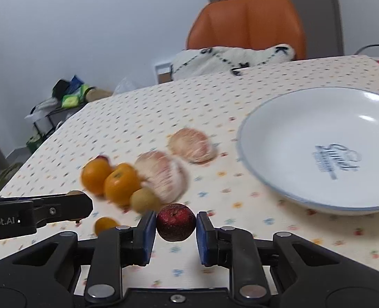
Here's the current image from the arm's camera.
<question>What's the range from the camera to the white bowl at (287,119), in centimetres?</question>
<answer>Approx. 28.8 centimetres.</answer>
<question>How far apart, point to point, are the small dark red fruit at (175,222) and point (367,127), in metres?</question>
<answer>Approx. 0.251 metres.</answer>
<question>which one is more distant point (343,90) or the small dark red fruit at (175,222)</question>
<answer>Point (343,90).</answer>
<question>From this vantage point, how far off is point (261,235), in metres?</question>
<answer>Approx. 0.193 metres.</answer>
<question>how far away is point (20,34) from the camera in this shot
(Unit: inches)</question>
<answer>Approx. 67.2 inches.</answer>
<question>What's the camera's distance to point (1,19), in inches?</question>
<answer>Approx. 63.7 inches.</answer>
